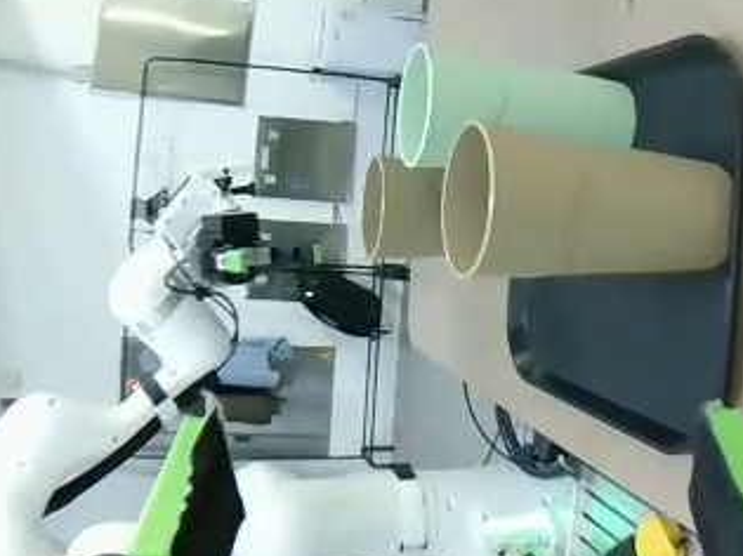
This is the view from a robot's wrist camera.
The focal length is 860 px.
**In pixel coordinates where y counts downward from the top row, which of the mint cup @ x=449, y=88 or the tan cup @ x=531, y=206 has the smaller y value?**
the mint cup

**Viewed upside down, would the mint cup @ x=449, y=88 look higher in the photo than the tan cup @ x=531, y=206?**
no

